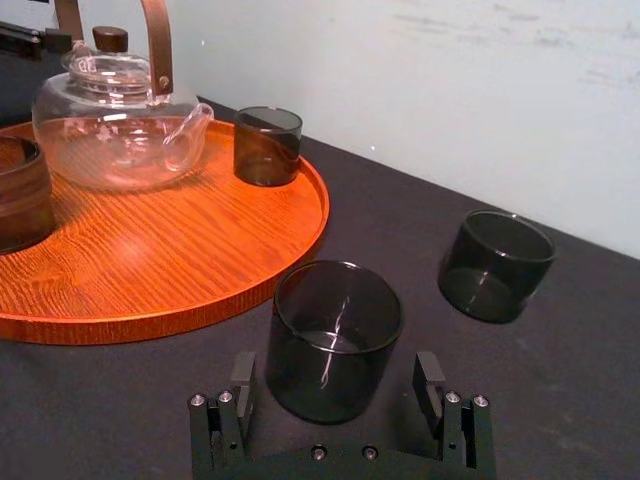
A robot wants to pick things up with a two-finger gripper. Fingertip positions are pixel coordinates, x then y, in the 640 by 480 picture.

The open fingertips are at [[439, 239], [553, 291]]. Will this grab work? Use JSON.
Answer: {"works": true}

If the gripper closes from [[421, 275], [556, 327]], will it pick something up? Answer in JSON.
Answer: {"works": false, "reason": "slips"}

